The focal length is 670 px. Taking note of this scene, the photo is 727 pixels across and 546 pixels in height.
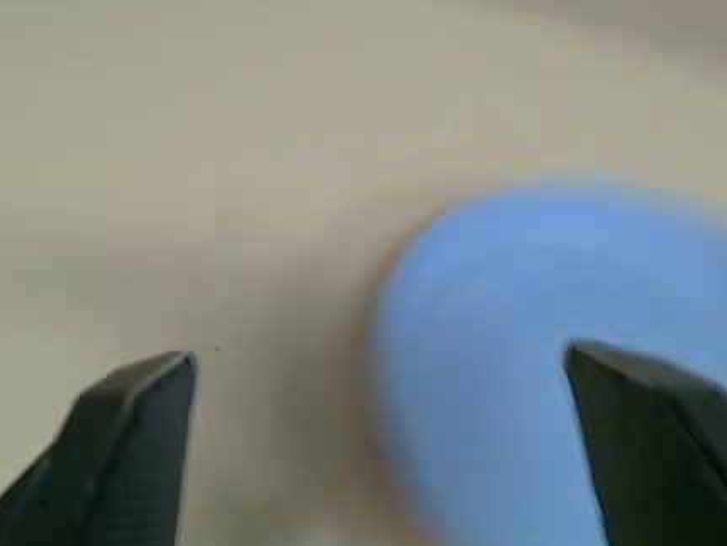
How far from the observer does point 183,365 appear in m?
0.097

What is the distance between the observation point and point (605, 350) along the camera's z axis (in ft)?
0.334

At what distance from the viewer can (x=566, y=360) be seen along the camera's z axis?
0.359ft

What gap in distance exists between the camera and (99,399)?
0.241ft

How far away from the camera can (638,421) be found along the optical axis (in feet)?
0.268

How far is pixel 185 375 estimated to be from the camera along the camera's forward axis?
0.098m
